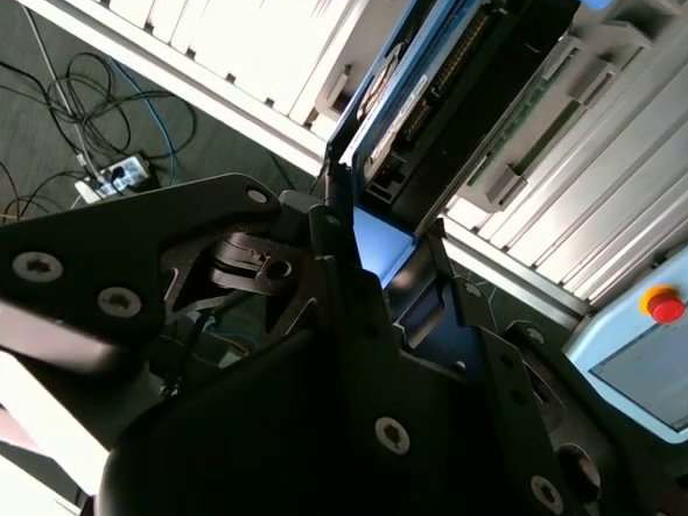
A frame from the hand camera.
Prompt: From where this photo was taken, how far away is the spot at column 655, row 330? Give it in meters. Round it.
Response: 0.49

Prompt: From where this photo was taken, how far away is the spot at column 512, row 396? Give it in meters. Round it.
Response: 0.09

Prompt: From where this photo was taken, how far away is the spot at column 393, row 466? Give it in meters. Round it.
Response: 0.06

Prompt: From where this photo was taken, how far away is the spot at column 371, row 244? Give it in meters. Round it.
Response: 0.14

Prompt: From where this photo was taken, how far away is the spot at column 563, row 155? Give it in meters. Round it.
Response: 0.43

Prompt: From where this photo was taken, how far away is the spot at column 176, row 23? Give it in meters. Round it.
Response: 0.38

